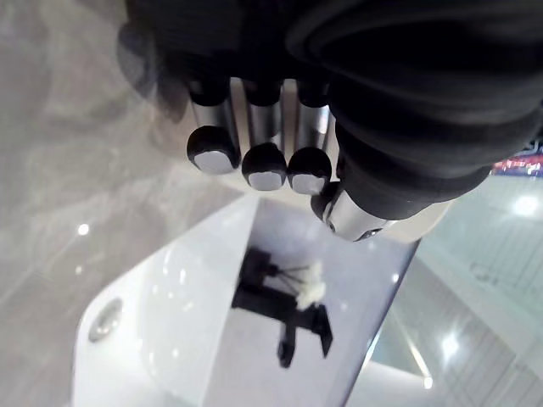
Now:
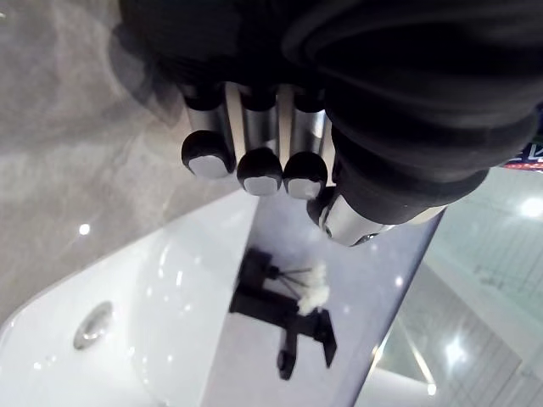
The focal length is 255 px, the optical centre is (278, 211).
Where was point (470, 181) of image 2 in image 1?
on the gripper
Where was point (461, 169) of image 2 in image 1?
on the gripper
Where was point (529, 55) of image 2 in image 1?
on the gripper
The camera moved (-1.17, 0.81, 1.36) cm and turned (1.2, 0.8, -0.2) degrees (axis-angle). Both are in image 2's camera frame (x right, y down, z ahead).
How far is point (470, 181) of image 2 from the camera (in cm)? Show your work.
In image 1: it moves with the camera, so can't triangulate
Depth by eye ~ 7.0 cm
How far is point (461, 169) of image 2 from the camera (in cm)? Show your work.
In image 1: it moves with the camera, so can't triangulate
Depth by eye ~ 6.1 cm
